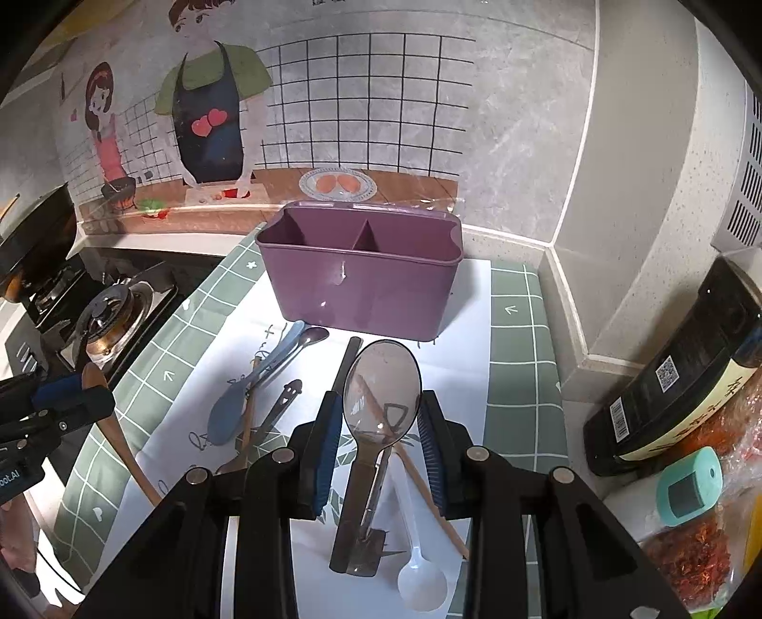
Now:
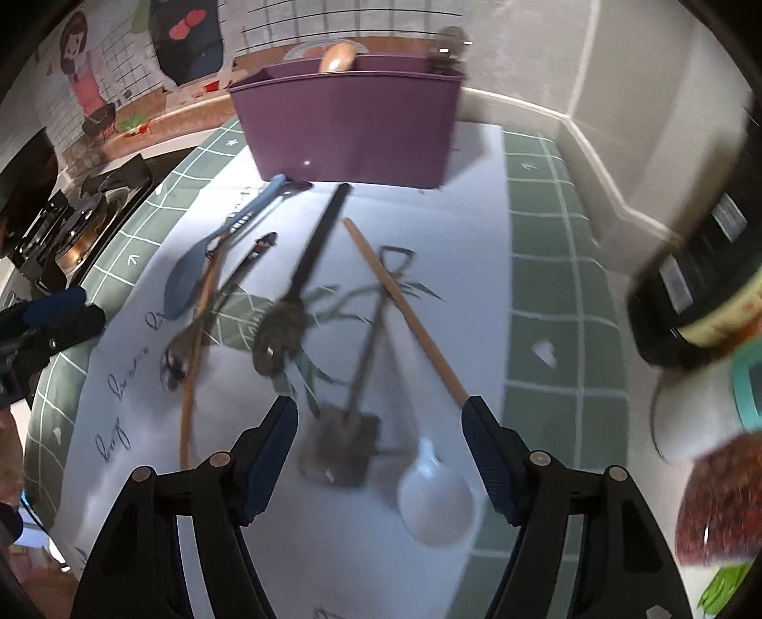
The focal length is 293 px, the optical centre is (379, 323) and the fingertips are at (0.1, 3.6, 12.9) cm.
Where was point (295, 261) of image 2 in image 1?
[318, 408]
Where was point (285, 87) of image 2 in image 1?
[307, 254]
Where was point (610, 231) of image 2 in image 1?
[571, 376]
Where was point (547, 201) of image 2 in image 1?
[523, 348]
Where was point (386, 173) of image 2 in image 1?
[391, 326]
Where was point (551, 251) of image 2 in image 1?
[519, 399]
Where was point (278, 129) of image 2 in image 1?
[301, 284]
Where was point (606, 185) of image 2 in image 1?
[573, 330]
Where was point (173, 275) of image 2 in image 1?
[216, 407]
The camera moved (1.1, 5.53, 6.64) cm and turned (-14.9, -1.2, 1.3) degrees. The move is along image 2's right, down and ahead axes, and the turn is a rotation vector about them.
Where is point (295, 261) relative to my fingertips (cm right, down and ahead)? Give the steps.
In image 1: (318, 408)
Lens distortion: too large to triangulate
Depth by eye ≈ 19.4 cm
Right of the camera ≈ -5.9 cm
Down from the camera ≈ -4.3 cm
Offset = (right, down, depth) − fingertips = (-5.9, -4.3, 19.4) − (0.1, 3.6, 12.9) = (-6.0, -7.9, 6.5) cm
Between the fingers? no
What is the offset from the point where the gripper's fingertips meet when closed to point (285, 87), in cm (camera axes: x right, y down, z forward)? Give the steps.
In image 1: (307, 254)
Lens distortion: too large to triangulate
Depth by eye ≈ 15.5 cm
Right of the camera ≈ -6.9 cm
Down from the camera ≈ -17.4 cm
Offset = (right, down, depth) − fingertips = (-6.9, -17.4, 15.5) − (0.1, 3.6, 12.9) = (-7.0, -21.0, 2.6) cm
Between the fingers? no
